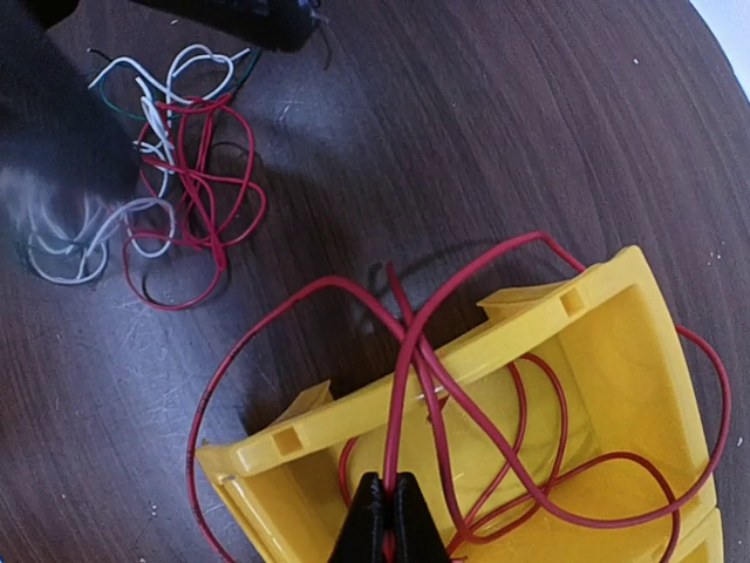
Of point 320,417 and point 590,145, point 320,417 is higher.
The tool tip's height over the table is 3.4 inches.
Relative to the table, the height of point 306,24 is 3.9 inches.
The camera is 7.2 inches above the table.
